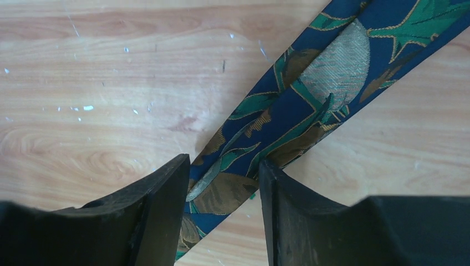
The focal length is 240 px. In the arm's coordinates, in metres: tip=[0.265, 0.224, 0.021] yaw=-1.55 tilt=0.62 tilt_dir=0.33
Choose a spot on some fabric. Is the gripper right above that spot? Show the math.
Fabric: pixel (367, 39)
Where the gripper would land: (223, 160)
Error right in the picture ≈ 0.073 m
Error up in the picture ≈ 0.069 m
Picture right, in the arm's axes = (cos(yaw), sin(yaw)) = (cos(-1.55), sin(-1.55)) = (0.021, -1.000)
Picture up, in the arm's axes = (-sin(yaw), cos(yaw)) = (1.000, 0.021)
Move = error right × picture right + error up × picture up = 0.073 × (0.021, -1.000) + 0.069 × (1.000, 0.021) = (0.071, -0.072) m
New position = tip + move = (0.265, 0.224) + (0.071, -0.072) = (0.336, 0.152) m
Distance to move = √(0.071² + (-0.072)²) = 0.101 m
Lined up (within 0.02 m)? 0.101 ≥ 0.02, so no
